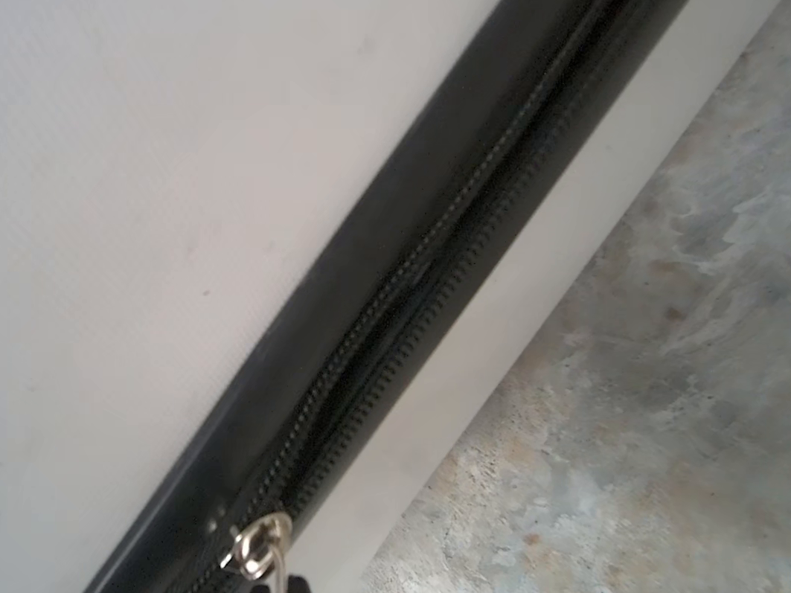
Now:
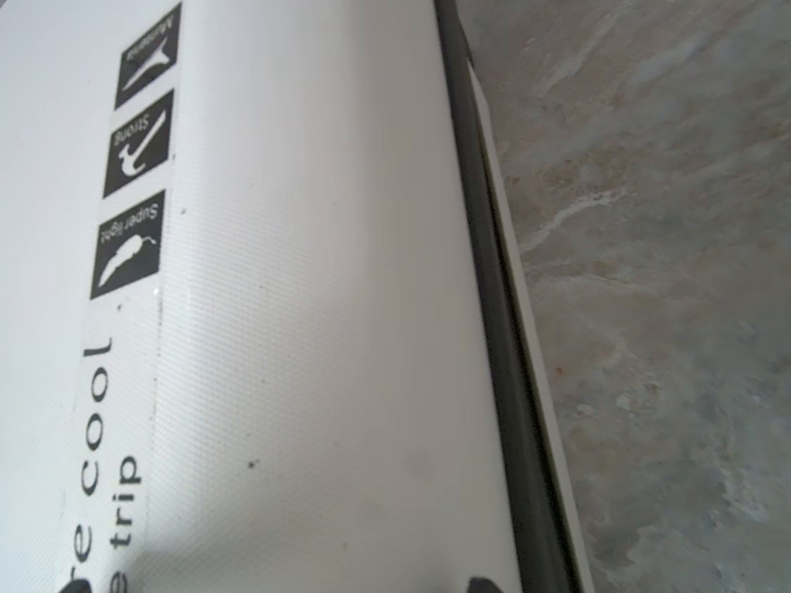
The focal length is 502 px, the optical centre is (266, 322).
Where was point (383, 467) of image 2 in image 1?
moved
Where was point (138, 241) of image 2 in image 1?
out of view
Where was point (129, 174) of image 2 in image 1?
out of view
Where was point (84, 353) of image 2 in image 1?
out of view
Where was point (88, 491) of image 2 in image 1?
out of view
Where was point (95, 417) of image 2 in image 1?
out of view
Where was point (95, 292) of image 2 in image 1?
out of view
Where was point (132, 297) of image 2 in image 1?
out of view
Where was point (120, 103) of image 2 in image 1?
out of view
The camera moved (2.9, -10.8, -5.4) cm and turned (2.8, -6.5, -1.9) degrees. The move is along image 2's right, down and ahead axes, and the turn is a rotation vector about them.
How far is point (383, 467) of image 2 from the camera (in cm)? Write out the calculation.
Same point in image 1: it moved, so can't triangulate
Estimated depth: about 9.0 cm
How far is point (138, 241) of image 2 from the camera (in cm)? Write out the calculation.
Same point in image 1: out of view, so can't triangulate
Estimated depth: about 11.7 cm
